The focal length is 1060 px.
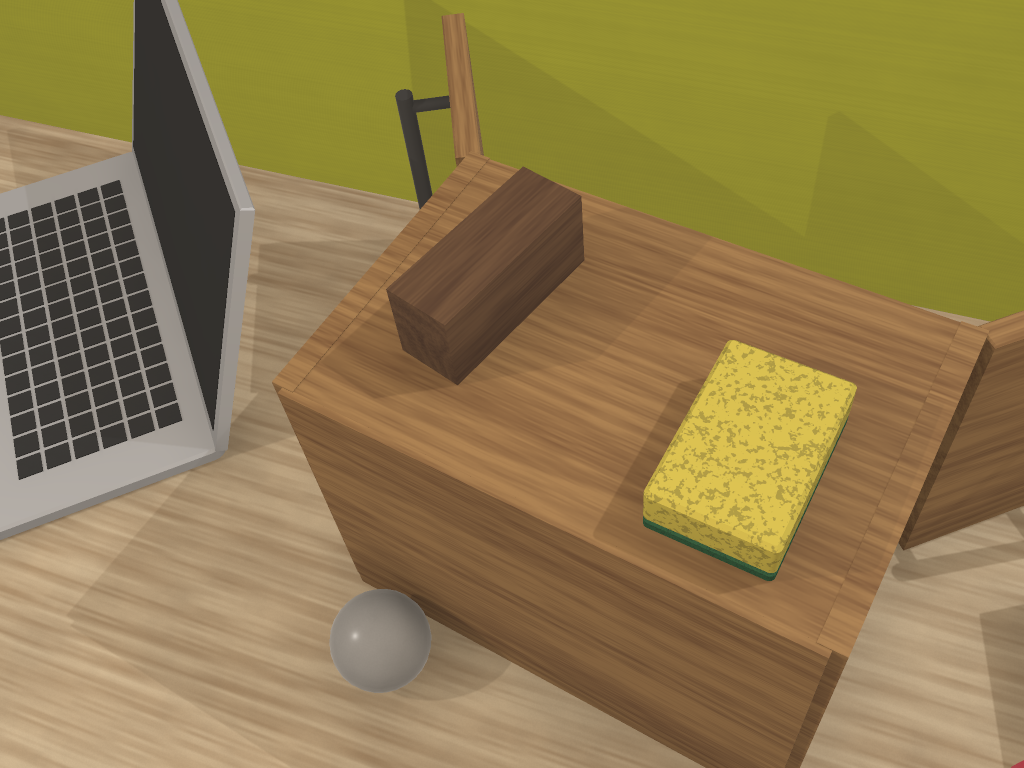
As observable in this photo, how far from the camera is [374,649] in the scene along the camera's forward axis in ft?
1.86

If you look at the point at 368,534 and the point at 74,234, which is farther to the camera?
the point at 74,234

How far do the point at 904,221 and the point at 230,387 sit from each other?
60.8 cm

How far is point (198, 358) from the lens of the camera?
719 mm

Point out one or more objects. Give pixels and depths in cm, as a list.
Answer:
- sponge [748,458]: 41.8 cm
- ball [380,640]: 56.9 cm

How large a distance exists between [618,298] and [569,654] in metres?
0.19

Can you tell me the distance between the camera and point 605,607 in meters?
0.47

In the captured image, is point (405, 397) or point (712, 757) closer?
point (405, 397)

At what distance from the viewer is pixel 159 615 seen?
0.65 metres

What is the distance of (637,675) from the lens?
0.52 m

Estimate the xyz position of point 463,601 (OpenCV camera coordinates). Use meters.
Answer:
(-0.026, 0.118, 0.576)

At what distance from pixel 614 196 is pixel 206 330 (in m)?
0.49

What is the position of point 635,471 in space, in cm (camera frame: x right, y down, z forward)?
(5.2, 3.7, 45.0)

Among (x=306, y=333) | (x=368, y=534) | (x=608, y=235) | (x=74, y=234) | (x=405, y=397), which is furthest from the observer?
(x=74, y=234)

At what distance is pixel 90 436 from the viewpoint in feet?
2.35

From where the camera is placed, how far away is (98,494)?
69.2 cm

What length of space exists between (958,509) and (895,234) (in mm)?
412

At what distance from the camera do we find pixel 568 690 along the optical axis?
1.951 feet
